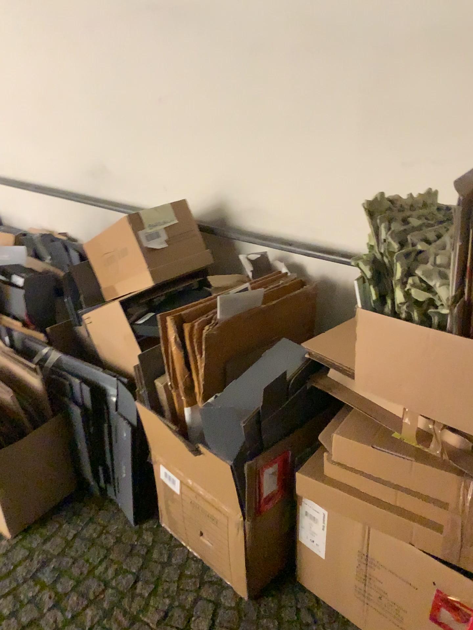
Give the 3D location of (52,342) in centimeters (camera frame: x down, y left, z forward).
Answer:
(13, 72, 205)

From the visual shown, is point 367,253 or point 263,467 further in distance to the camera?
point 263,467

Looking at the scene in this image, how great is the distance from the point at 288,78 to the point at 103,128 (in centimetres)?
99

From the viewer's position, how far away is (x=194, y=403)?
145 cm

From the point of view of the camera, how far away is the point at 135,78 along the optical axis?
6.65 feet

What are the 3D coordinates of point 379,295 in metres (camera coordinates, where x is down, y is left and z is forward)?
(-0.03, -0.29, 1.06)

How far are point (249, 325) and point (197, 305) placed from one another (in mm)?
159

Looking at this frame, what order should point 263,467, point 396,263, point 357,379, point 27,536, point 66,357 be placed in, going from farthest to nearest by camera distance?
1. point 66,357
2. point 27,536
3. point 263,467
4. point 357,379
5. point 396,263

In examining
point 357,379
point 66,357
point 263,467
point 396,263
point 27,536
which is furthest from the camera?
point 66,357

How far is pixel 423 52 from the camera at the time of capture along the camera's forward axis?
4.29 ft

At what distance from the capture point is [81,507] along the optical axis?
1840mm

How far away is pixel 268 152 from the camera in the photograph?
5.65 feet

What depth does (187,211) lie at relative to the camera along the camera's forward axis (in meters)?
1.95

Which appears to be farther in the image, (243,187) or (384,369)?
(243,187)

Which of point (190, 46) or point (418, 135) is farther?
point (190, 46)

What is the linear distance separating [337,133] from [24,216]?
2051 millimetres

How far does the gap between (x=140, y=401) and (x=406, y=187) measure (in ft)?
3.50

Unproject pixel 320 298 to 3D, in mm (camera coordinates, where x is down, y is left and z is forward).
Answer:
(-34, -276, 1699)

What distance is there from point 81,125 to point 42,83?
339mm

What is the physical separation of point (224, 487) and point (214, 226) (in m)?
1.00

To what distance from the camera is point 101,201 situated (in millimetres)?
2453

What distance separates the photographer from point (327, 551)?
1377 millimetres

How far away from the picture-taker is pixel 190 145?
195 cm
